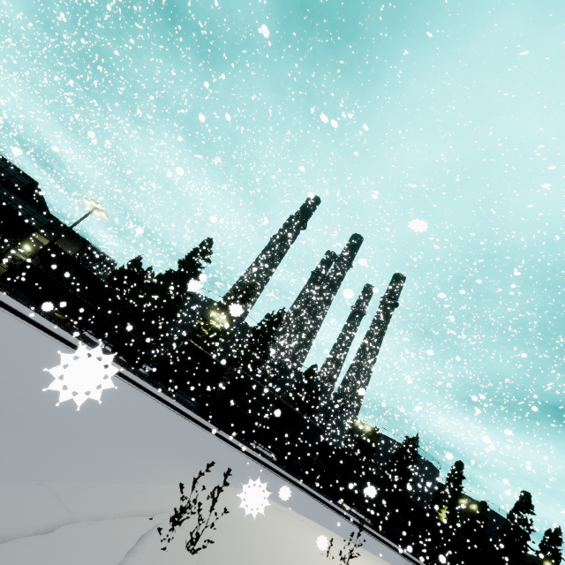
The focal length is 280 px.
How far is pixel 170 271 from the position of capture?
3772cm

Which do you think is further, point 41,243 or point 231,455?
point 41,243

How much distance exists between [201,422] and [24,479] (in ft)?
54.4

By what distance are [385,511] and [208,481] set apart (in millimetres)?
32386

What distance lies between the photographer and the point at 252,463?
16156 millimetres

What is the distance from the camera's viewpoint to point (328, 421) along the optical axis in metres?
45.7

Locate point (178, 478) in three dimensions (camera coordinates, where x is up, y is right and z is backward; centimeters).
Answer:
(-311, -164, -447)

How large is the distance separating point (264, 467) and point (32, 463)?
61.8ft

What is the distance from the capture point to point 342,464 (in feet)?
91.9

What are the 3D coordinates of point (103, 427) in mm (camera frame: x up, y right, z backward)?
(-2317, -2853, -4508)

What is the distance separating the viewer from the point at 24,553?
111 centimetres

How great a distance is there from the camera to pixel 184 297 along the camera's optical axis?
39.5 metres

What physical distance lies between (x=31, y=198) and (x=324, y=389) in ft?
158

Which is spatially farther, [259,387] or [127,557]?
[259,387]

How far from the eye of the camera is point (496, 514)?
5469 centimetres

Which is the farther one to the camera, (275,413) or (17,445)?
(275,413)

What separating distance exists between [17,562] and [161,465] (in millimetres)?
4085

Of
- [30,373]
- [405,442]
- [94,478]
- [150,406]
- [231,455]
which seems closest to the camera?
[94,478]

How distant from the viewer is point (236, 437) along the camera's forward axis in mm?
24781

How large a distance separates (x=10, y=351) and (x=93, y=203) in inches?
1025

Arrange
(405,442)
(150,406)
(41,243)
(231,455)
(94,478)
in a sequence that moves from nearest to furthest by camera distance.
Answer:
1. (94,478)
2. (150,406)
3. (231,455)
4. (41,243)
5. (405,442)

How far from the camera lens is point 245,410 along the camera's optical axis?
25250mm

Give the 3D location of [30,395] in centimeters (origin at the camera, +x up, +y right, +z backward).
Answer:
(-150, -334, -374)
